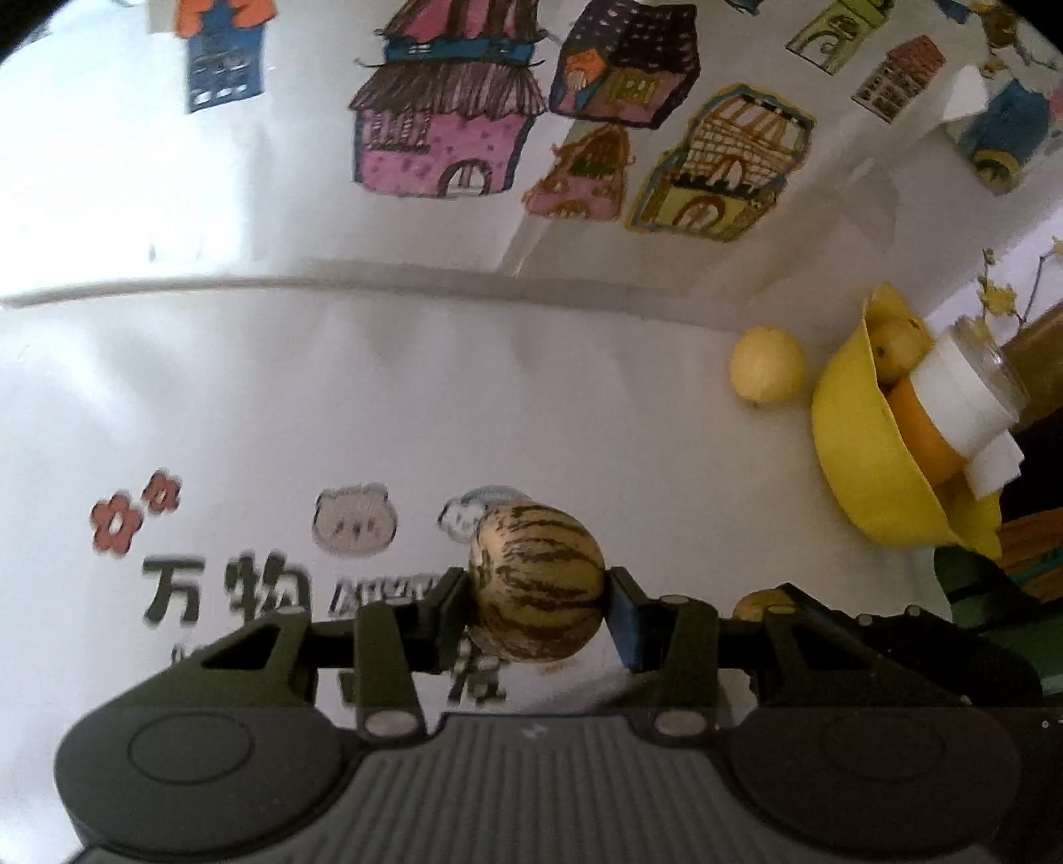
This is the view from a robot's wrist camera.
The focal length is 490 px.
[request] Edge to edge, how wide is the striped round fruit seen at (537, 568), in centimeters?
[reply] 3.8 cm
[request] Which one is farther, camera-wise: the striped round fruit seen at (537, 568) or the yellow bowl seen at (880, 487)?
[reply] the yellow bowl
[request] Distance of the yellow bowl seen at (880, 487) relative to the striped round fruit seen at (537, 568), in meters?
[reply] 0.258 m
